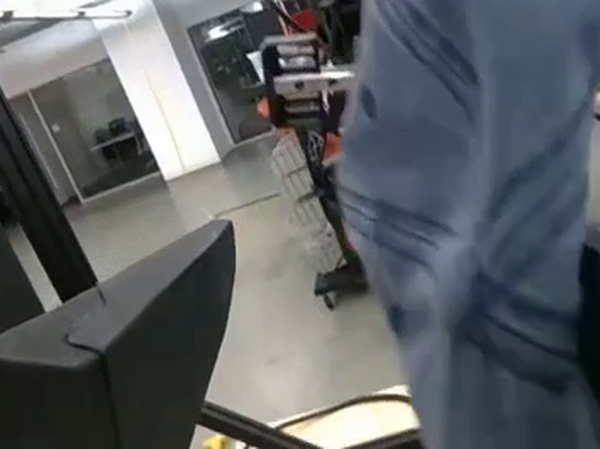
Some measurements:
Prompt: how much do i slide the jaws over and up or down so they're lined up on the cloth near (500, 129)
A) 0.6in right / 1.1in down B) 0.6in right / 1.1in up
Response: B

